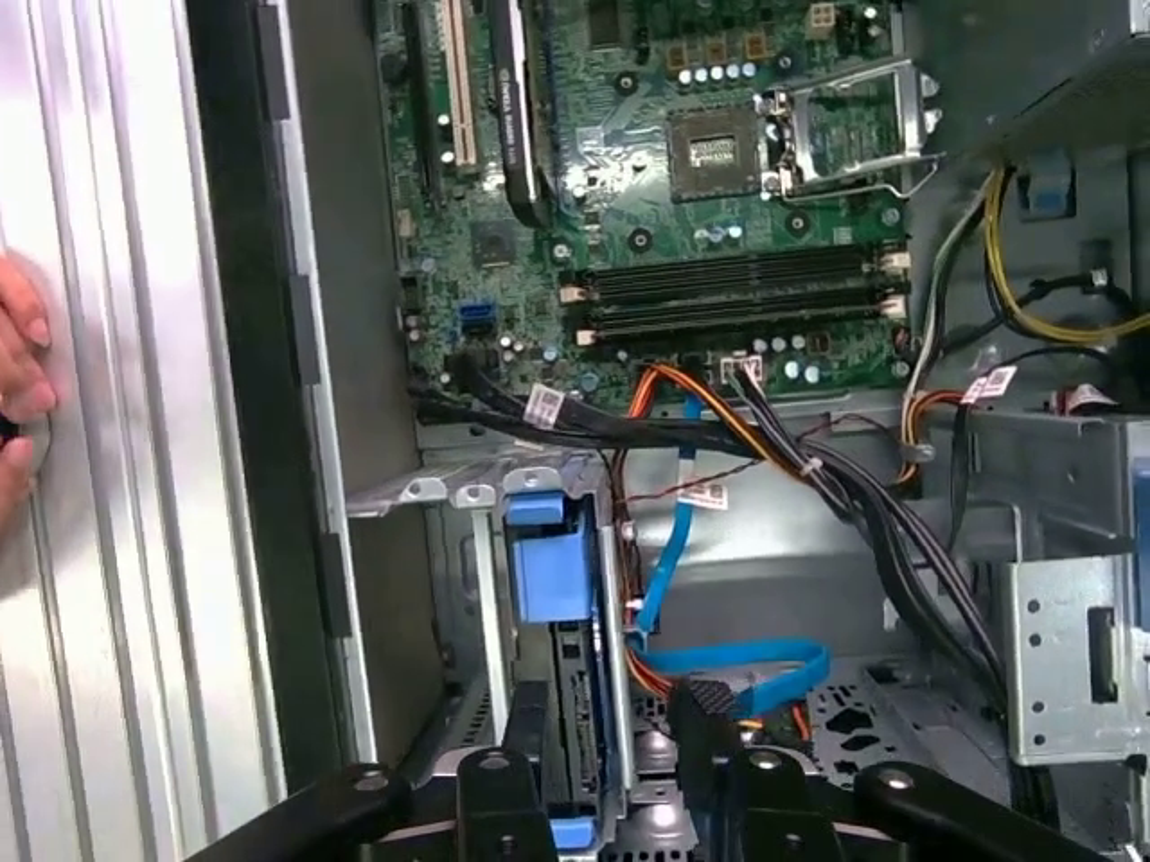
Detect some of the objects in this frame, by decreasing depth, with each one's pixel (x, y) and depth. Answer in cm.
open metal computer case: [239, 570], 40.5 cm
green computer motherboard: [586, 194], 34.7 cm
yellow cable: [924, 401], 32.3 cm
yellow cable: [994, 200], 31.5 cm
blue flat cable: [813, 658], 24.2 cm
blue plastic drive bracket: [575, 834], 22.5 cm
blue plastic drive bracket: [550, 559], 22.0 cm
blue plastic drive bracket: [1140, 476], 19.8 cm

